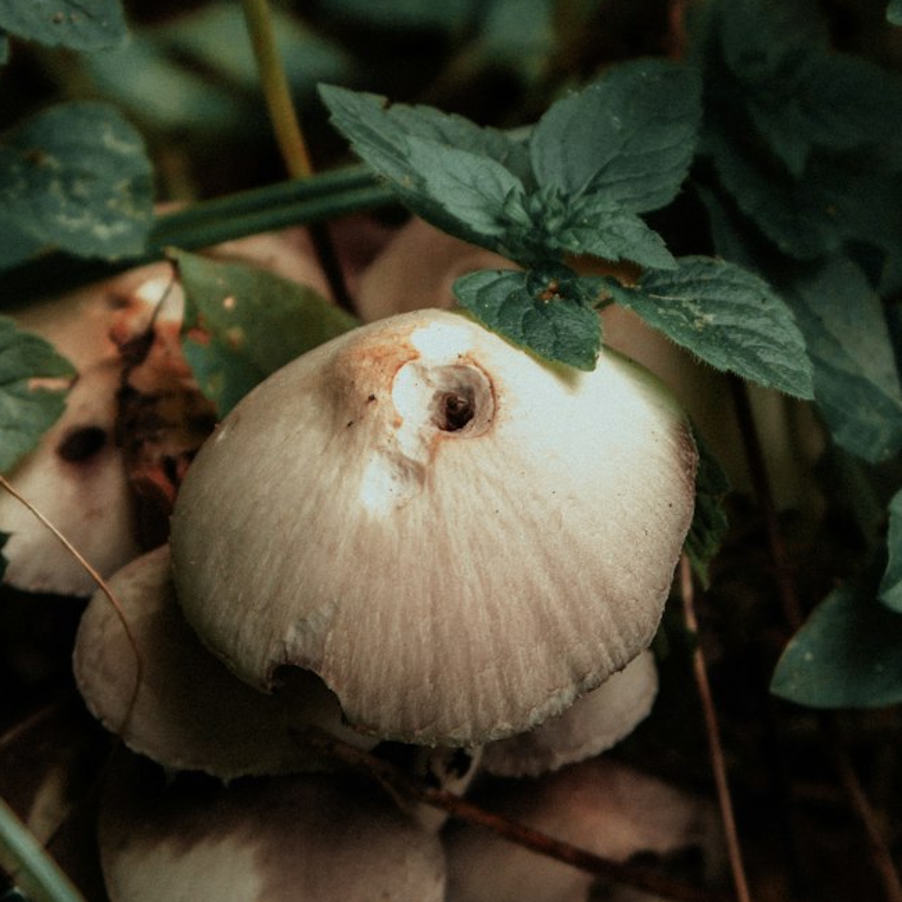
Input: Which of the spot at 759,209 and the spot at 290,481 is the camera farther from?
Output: The more distant is the spot at 759,209.
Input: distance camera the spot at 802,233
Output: About 31.5 centimetres.
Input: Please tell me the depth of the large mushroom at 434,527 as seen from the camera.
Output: Somewhere near 25.7 centimetres.
